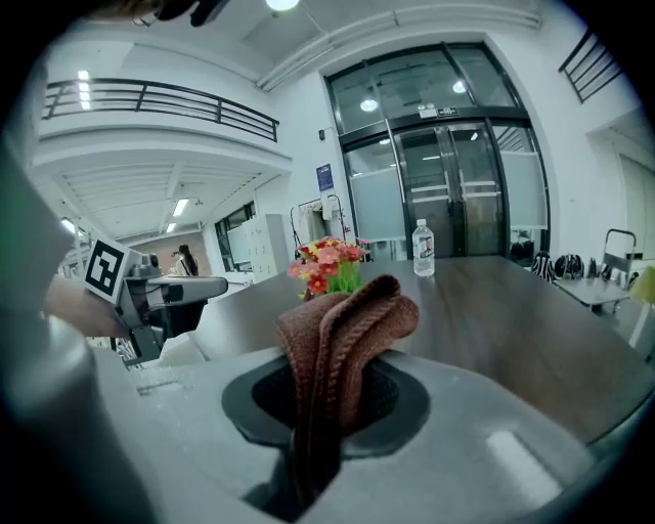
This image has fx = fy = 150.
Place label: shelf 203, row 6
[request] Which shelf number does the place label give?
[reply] Shelf 203
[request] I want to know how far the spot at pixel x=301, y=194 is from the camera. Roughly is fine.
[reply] Looks like 288cm.
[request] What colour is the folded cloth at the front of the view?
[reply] Reddish brown
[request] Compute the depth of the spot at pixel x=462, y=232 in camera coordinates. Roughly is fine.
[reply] Close to 200cm.
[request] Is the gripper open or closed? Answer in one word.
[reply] Closed
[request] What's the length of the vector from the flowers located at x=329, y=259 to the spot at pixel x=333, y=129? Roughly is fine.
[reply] Best guess: 324cm.
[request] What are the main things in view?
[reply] A cloth, flowers, a bottle, a table, glass doors and a railing
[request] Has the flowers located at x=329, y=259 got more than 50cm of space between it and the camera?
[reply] No.
